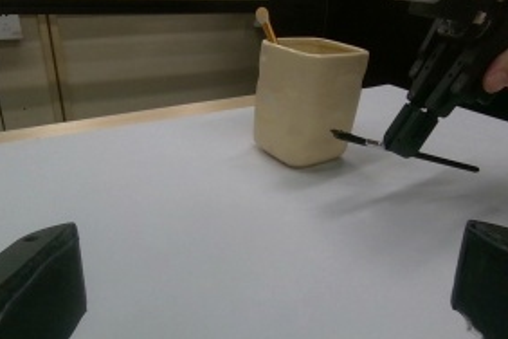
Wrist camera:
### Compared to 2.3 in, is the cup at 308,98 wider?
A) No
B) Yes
B

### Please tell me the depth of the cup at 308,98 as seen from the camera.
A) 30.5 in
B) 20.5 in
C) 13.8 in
C

